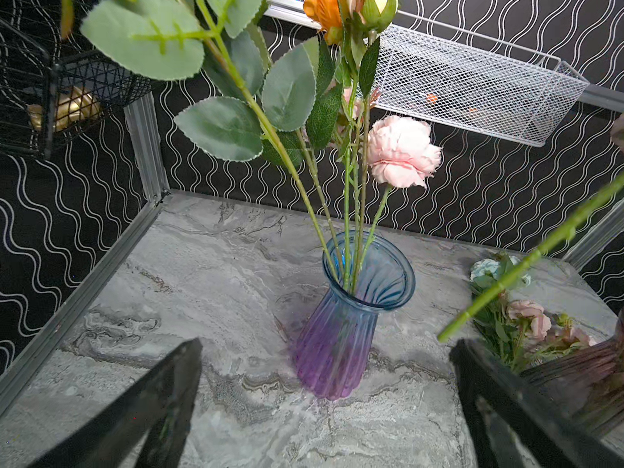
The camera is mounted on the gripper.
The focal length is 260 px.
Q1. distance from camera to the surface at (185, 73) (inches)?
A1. 4.5

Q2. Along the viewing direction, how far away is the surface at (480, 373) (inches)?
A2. 2.9

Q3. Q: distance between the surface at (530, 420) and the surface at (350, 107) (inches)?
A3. 10.1

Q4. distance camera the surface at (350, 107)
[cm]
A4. 25.6

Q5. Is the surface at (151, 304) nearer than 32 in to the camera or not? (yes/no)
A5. Yes

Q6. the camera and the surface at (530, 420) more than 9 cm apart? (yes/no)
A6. No

